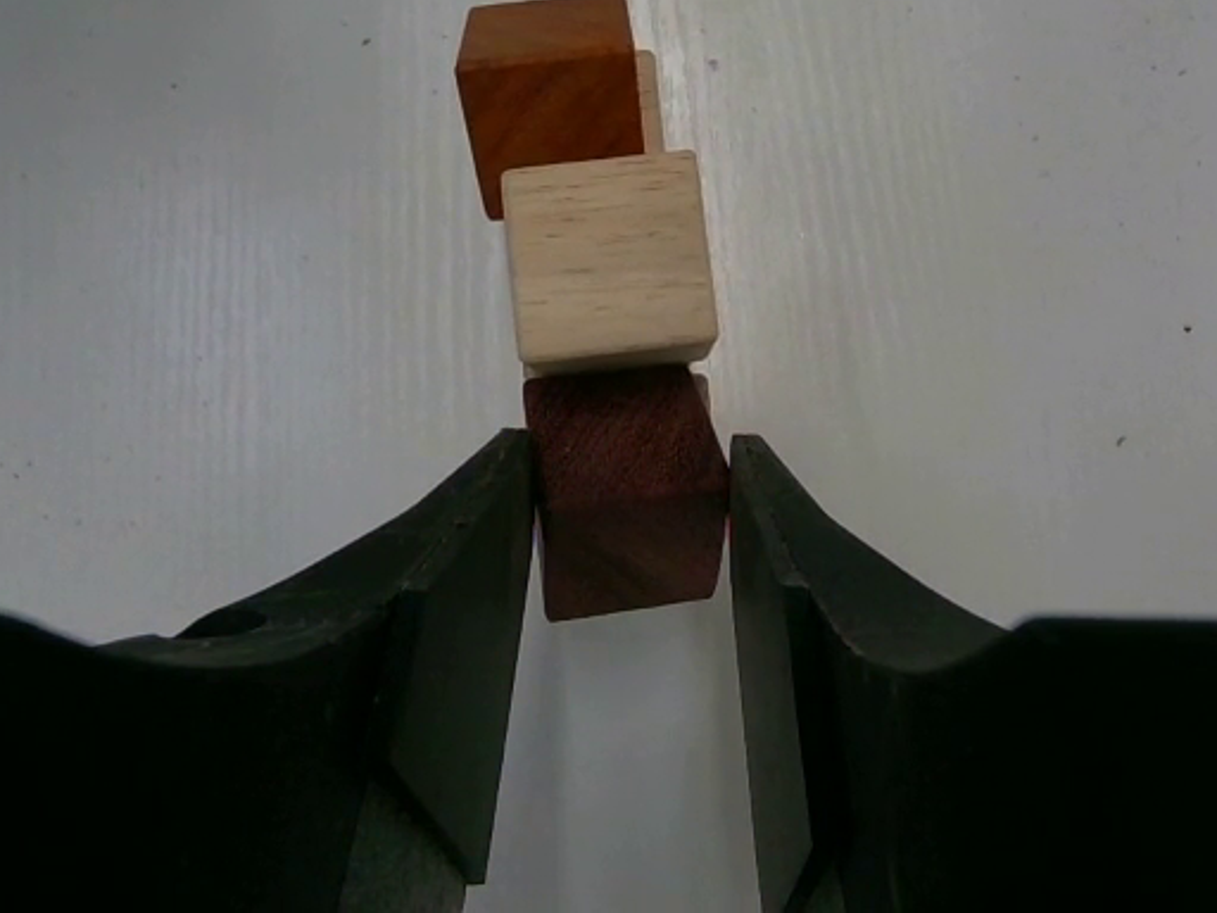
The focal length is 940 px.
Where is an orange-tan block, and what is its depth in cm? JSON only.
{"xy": [555, 96], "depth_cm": 15.6}
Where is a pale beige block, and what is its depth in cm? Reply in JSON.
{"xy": [612, 260], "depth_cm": 13.8}
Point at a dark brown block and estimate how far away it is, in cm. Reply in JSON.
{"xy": [626, 521], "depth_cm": 14.3}
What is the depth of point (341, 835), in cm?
6.5
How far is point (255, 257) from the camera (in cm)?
21.1
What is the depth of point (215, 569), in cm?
20.2
